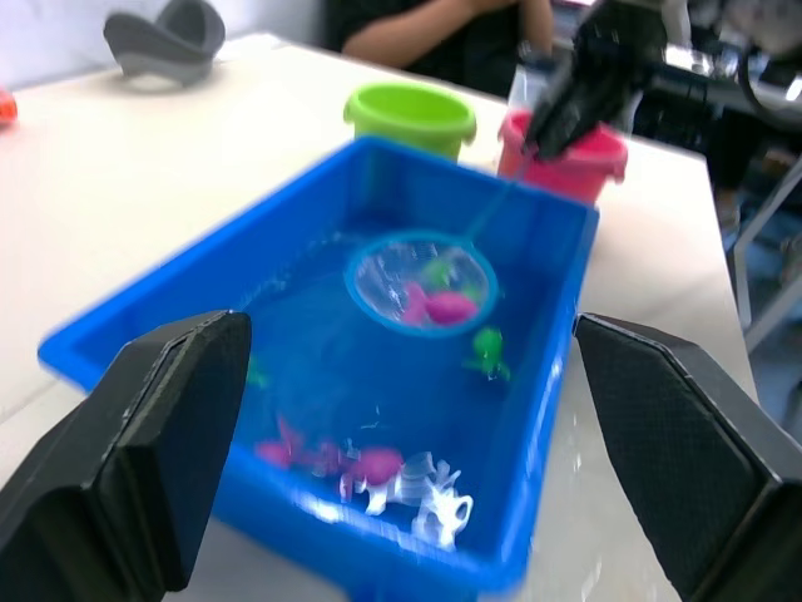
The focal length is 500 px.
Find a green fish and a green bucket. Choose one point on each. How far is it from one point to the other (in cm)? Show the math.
Green fish: pixel (489, 341), depth ≈ 28.7 cm
Green bucket: pixel (394, 119), depth ≈ 42.2 cm
Gap across the image ≈ 18.7 cm
Depth gap = 42.2 − 28.7 = 13.5 cm
Distance = √(gap across the image² + depth gap²) = √(18.7² + 13.5²) = 23.1 cm
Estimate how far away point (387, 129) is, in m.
0.425
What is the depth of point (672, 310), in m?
0.399
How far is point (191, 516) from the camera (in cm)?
6.6
